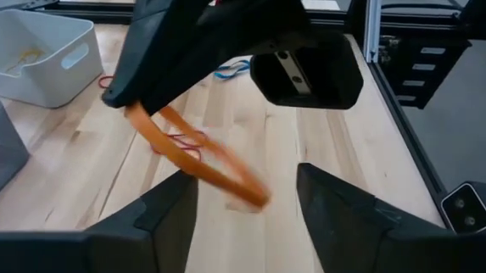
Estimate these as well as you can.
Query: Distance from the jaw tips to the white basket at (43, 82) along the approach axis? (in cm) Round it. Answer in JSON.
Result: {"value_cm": 28}
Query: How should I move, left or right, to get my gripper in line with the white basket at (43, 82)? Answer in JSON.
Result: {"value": "left"}
